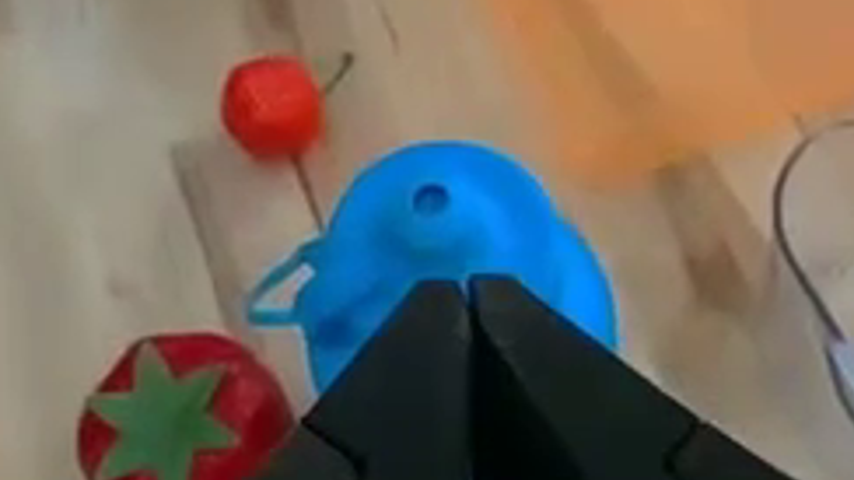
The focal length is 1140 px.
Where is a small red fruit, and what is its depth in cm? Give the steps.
Location: (271, 99)
Opposite edges: (222, 108), (323, 108)
Span in the image = 323 - 222 = 101 px
Real span ≈ 3.7 cm
Depth = focal length * real span / span in the image = 1140 * 3.7 / 101 = 41.8 cm
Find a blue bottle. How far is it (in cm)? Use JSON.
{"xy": [435, 243], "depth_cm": 20.7}
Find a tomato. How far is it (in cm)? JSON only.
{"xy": [176, 415], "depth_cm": 33.6}
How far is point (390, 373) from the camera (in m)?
0.083
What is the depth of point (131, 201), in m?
0.440
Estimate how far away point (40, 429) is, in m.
0.403
